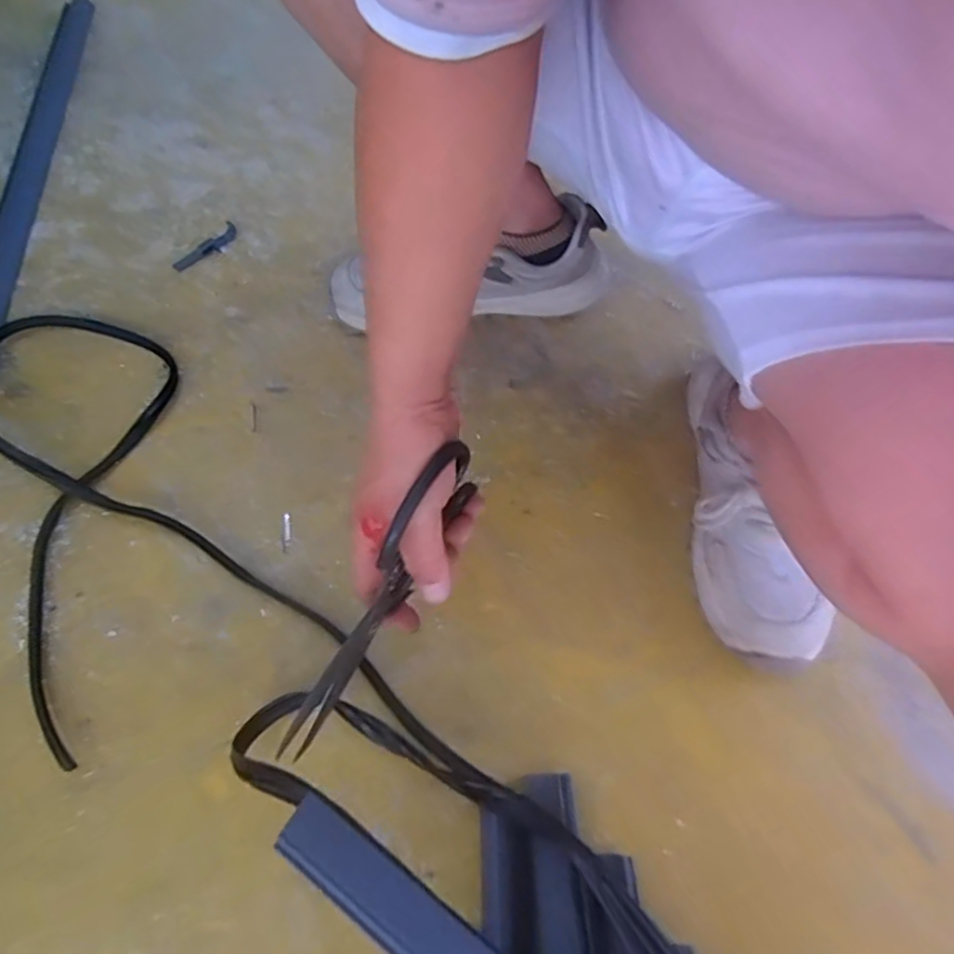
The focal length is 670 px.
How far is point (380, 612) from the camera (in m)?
0.392
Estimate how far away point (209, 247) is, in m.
0.692
